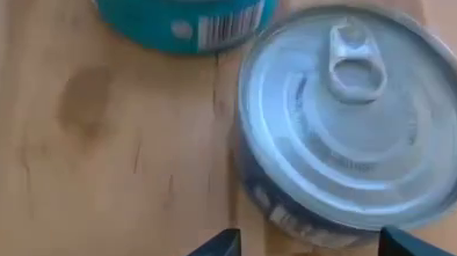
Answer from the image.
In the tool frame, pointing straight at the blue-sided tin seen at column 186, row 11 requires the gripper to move up.
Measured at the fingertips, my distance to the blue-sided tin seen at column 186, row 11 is 3.7 inches.
